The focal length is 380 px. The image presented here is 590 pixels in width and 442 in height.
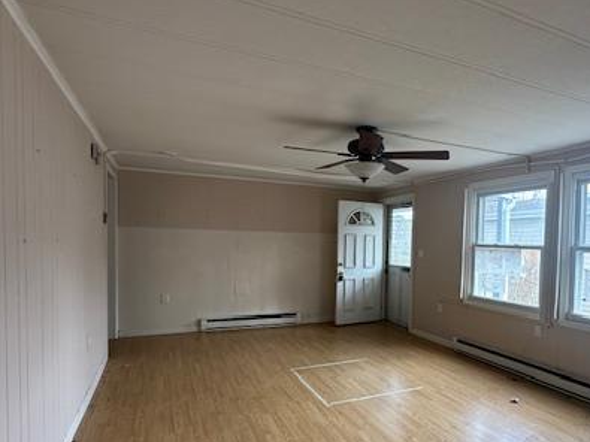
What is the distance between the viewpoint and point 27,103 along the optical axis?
2.02 metres

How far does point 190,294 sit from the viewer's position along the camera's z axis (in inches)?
228

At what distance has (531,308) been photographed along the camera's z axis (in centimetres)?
371

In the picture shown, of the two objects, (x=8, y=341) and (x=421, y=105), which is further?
(x=421, y=105)

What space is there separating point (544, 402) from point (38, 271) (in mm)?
3824

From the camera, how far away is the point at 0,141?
170cm

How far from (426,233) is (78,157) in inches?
166

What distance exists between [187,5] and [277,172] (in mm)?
3821

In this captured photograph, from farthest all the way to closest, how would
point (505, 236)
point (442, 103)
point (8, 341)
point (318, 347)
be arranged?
1. point (318, 347)
2. point (505, 236)
3. point (442, 103)
4. point (8, 341)

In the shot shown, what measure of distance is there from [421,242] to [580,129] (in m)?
2.82

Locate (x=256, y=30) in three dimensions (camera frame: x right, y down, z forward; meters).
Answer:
(-0.15, -0.84, 1.86)

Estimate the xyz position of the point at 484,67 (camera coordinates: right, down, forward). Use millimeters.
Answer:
(1023, -809, 2011)

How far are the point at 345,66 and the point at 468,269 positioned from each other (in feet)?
11.3

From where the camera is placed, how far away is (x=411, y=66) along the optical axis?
2.07 metres

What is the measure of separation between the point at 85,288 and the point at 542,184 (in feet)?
14.2

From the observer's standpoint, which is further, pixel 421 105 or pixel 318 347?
pixel 318 347

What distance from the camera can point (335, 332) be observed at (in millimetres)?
5736

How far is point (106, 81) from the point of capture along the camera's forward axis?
2594 mm

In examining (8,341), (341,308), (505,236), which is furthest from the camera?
(341,308)

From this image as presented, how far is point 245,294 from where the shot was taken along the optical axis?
6056 mm

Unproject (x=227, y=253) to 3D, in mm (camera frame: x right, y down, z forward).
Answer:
(-967, 520, 6021)

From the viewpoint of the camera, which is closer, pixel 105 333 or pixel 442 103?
pixel 442 103

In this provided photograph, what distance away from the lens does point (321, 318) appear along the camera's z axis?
6.42 meters
